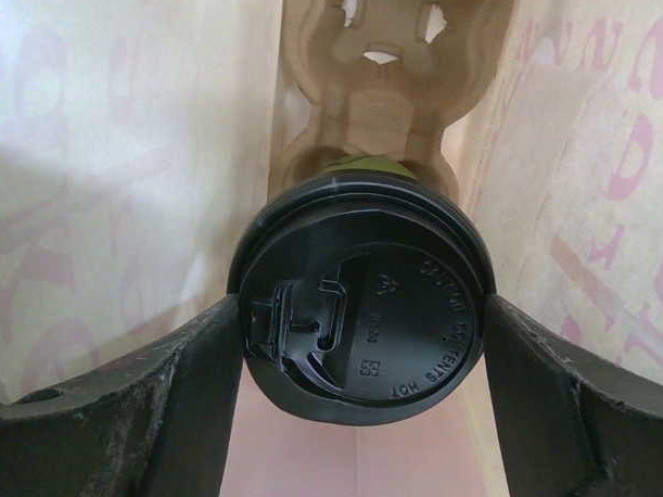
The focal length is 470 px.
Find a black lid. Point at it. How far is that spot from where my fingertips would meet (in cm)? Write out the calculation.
Where the fingertips would meet: at (366, 305), depth: about 14.9 cm
Black lid: at (360, 278), depth: about 13.9 cm
Ahead = object depth - fingertip depth = 13.9 - 14.9 = -1.0 cm
Right of the fingertips: about -0.1 cm
Down from the fingertips: about -0.9 cm
Straight-line distance = sqrt(ahead^2 + right^2 + down^2) = sqrt((-1.0)^2 + (-0.1)^2 + (-0.9)^2) = 1.3 cm
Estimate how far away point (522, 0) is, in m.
0.212
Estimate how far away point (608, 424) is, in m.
0.069
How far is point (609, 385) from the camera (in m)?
0.080
